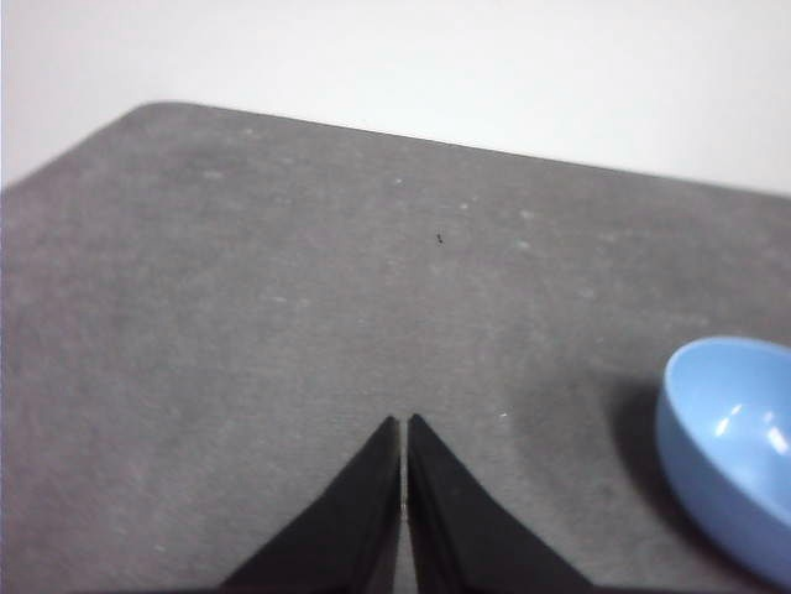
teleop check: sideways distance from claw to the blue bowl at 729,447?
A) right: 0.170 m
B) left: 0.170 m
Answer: A) right: 0.170 m
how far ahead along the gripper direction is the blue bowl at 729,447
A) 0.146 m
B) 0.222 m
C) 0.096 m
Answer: A) 0.146 m
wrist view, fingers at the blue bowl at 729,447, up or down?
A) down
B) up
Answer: A) down
